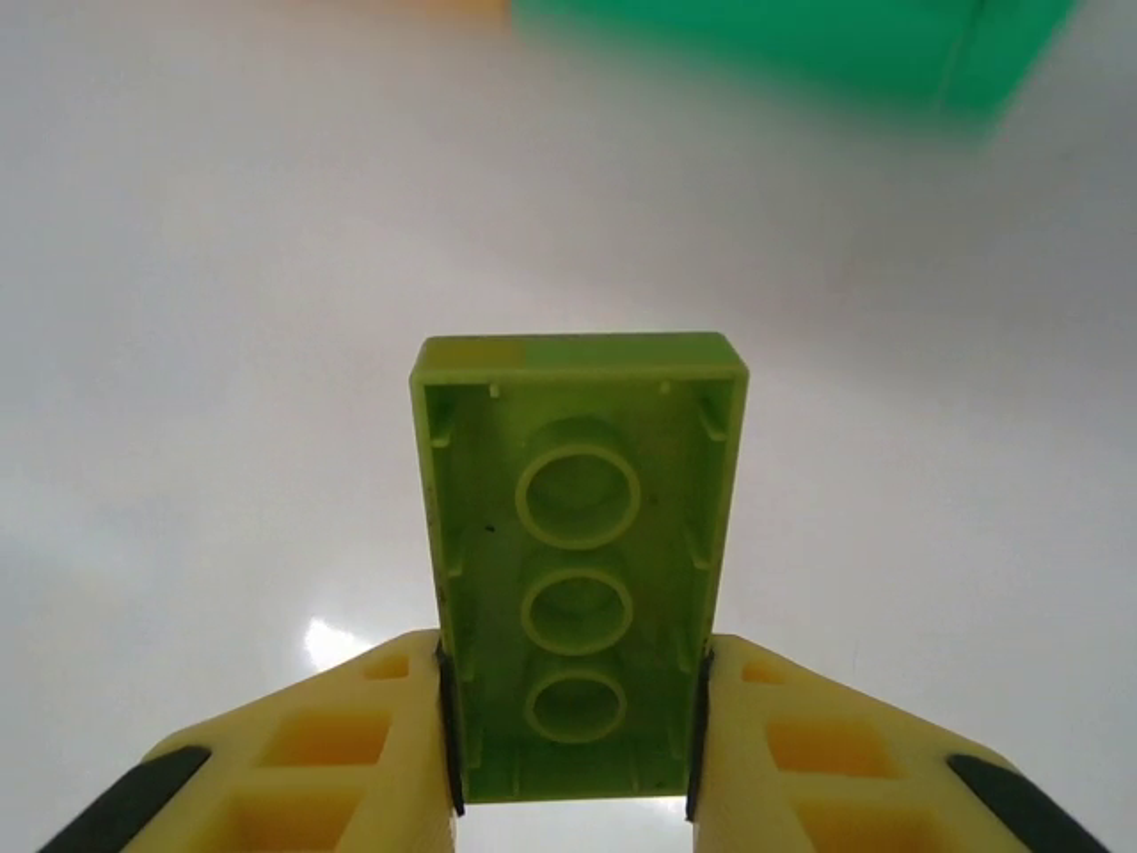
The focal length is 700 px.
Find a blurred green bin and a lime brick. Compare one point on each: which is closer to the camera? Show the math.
Blurred green bin: pixel (802, 45), depth: about 16.2 cm
Lime brick: pixel (576, 532), depth: about 7.9 cm
Depths: 7.9 < 16.2
Closer: lime brick
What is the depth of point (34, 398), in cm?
23.4
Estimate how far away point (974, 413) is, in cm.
19.1
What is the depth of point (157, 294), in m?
0.226
